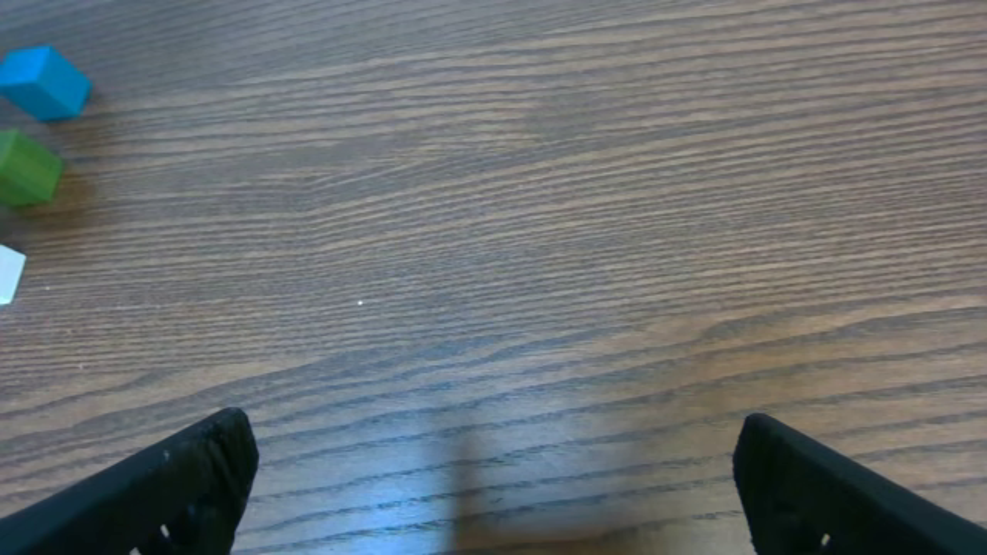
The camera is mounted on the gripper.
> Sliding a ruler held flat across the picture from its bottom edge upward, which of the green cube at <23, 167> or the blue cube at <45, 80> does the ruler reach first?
The green cube.
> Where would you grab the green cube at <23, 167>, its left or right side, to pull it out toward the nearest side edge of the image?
Left.
